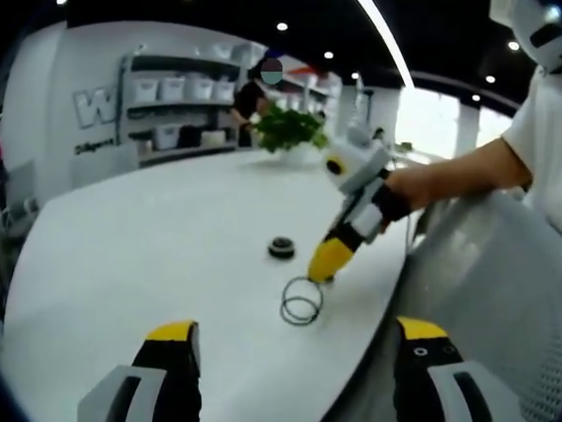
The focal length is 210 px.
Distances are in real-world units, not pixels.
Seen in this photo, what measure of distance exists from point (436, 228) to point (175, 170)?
981 millimetres

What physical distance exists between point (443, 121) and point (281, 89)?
148.35 inches

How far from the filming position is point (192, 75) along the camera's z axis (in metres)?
2.22

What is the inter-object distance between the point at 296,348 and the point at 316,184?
0.61 m

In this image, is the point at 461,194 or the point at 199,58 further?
the point at 199,58

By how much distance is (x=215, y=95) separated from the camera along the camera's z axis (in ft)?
6.96

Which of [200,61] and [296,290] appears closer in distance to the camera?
[296,290]

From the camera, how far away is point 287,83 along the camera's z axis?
308.8 centimetres

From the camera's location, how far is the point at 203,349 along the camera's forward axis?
0.17m

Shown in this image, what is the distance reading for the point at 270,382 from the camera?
0.466ft

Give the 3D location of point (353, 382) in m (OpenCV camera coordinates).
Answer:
(0.069, 0.166, 0.147)

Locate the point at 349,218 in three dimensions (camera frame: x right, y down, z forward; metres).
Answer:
(0.072, 0.007, 0.215)

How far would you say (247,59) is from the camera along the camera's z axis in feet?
7.42

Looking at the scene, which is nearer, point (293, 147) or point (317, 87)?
point (293, 147)

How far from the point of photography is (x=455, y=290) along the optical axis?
0.18 metres

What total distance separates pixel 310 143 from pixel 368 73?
4664 millimetres

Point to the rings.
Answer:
[302, 300]

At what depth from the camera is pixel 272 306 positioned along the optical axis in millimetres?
233
